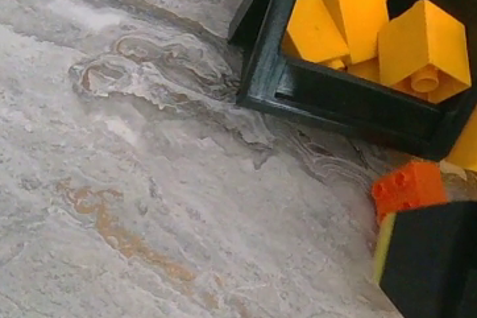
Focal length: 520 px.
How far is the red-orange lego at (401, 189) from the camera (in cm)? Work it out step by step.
Actual size ~ 3.6 cm
Edge pixels: (373, 199), (440, 178)
Size in pixels = sqrt((440 - 373)**2 + (199 - 178)**2) = 70 px
Distance from the camera = focal length * actual size / size in pixels = 520 * 3.6 / 70 = 26.7 cm
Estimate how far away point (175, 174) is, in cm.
24.4
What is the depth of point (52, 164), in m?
0.22
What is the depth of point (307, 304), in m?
0.25
